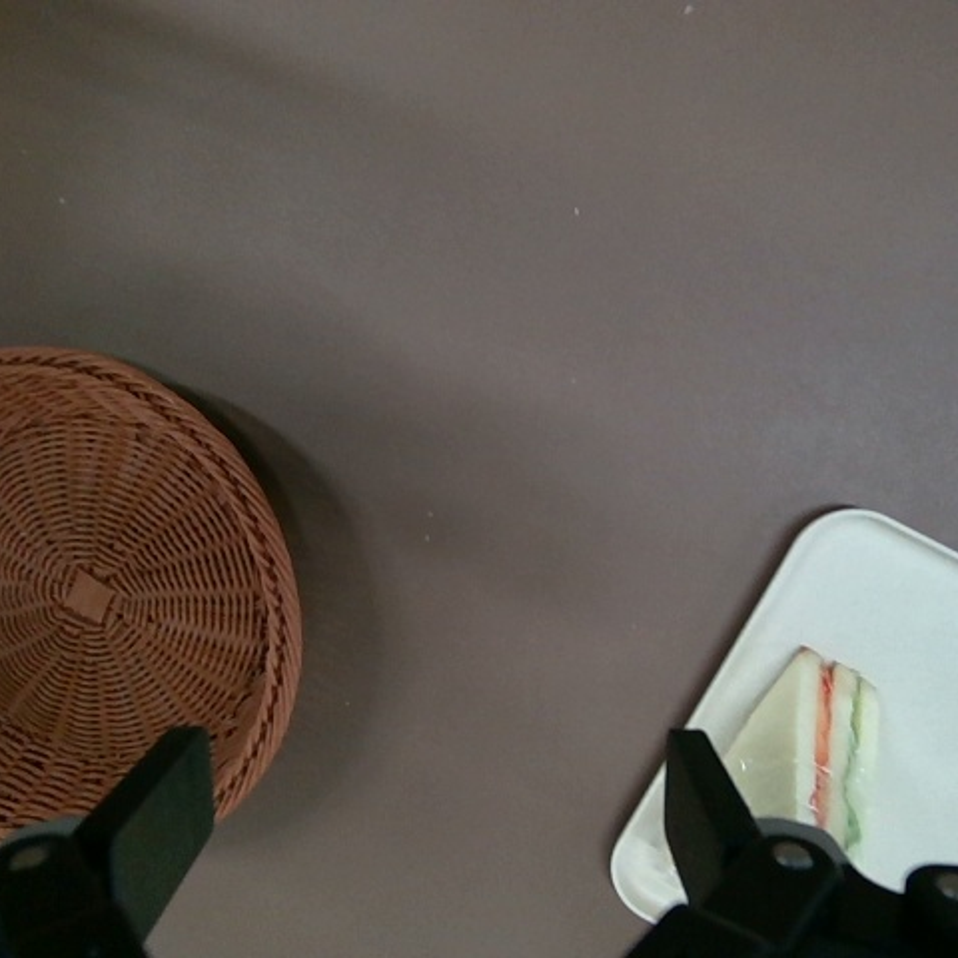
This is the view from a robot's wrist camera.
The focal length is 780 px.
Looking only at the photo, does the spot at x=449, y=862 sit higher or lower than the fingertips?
lower
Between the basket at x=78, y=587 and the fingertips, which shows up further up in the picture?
the basket at x=78, y=587
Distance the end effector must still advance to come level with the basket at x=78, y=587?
0.292 m
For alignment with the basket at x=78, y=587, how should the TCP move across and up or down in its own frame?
left: 0.239 m, down: 0.055 m
